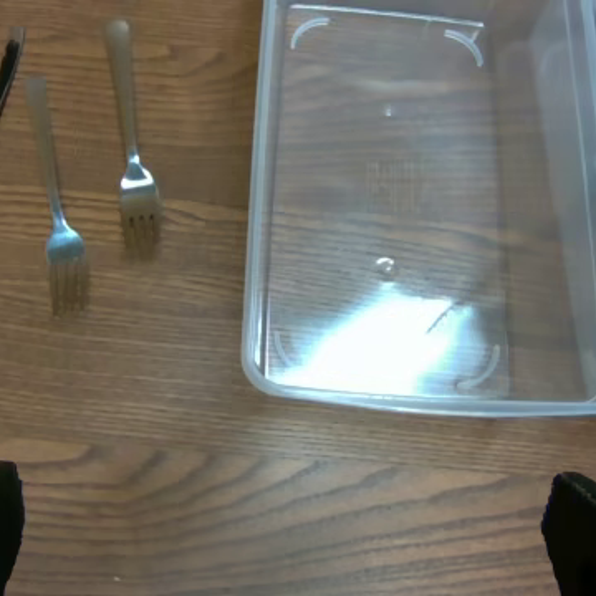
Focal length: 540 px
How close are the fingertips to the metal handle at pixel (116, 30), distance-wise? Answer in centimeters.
39.4 centimeters

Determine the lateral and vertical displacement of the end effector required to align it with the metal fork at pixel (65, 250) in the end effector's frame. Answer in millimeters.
Left 141 millimeters, then down 50 millimeters

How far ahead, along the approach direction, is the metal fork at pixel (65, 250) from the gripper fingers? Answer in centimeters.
25.0 centimeters

